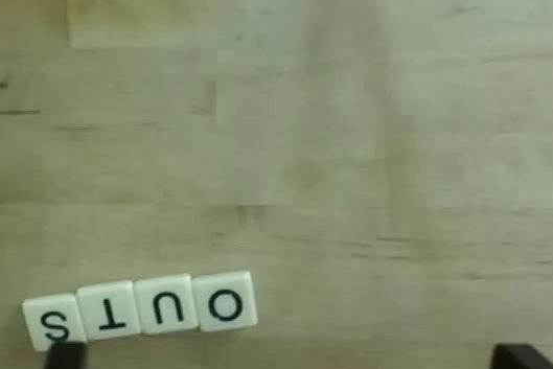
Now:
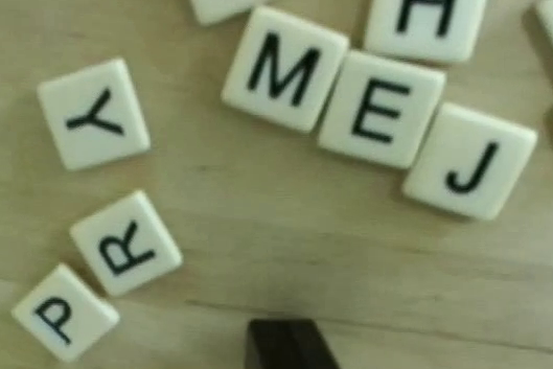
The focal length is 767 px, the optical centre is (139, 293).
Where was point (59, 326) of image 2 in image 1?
out of view
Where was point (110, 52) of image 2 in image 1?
out of view
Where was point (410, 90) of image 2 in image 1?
out of view
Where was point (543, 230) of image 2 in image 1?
out of view
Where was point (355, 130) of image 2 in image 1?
out of view
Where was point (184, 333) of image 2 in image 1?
out of view
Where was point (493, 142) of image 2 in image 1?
out of view
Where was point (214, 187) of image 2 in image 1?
out of view
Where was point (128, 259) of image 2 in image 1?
out of view
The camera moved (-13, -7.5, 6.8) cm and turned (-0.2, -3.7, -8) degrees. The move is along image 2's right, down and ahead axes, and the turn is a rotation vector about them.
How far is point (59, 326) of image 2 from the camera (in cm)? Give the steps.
Match in image 1: out of view, so can't triangulate
Depth by eye ~ 17.8 cm
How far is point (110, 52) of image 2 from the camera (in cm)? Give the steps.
Match in image 1: out of view, so can't triangulate
Depth by eye ~ 15.2 cm
